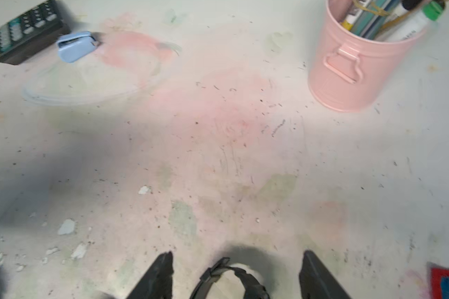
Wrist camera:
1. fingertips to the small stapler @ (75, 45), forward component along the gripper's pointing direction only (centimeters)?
34.9
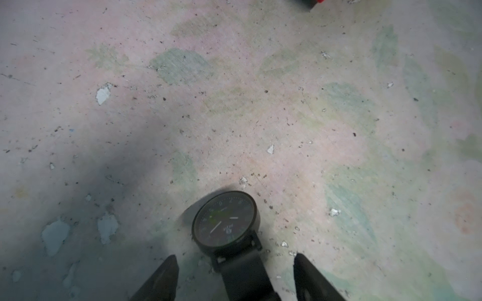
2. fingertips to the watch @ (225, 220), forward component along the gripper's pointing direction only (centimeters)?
0.6
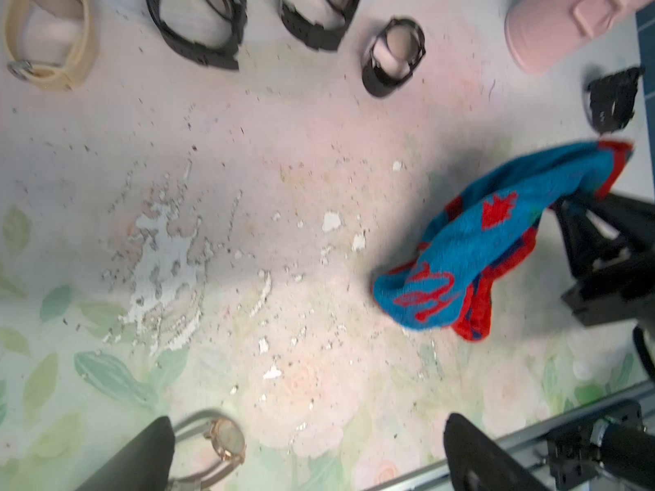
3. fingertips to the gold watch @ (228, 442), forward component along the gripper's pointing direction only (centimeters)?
7.6
